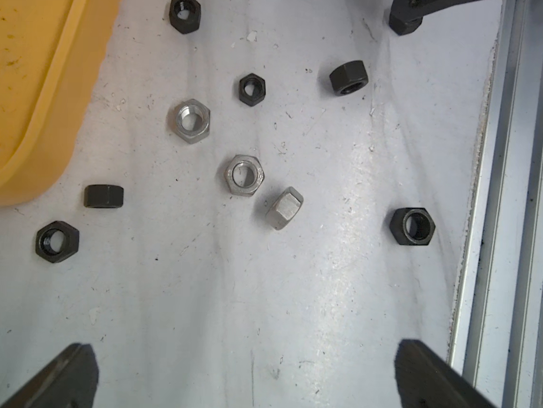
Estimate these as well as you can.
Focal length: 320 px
Is the on-edge black nut positioned right of where the gripper is?
yes
Would a 12cm advance of the gripper push its fingertips past the spot where they're even with the on-edge black nut?
no
